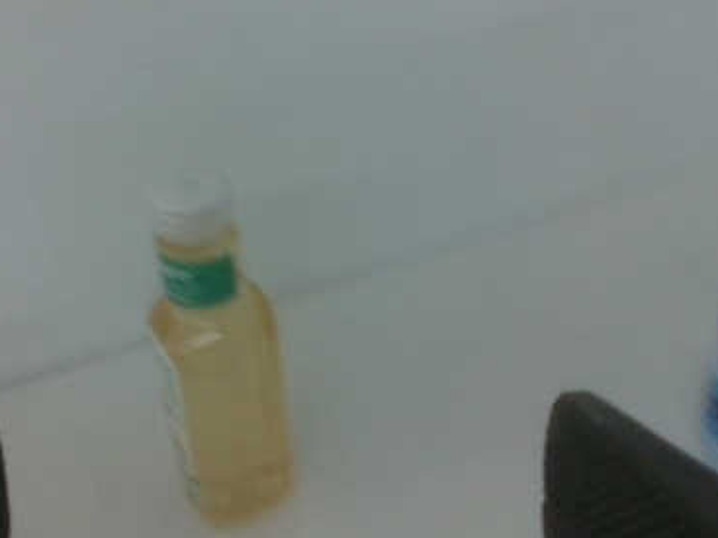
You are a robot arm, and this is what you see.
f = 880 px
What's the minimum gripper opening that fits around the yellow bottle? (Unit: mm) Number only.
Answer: 61
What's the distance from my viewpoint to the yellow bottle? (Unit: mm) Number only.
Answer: 435
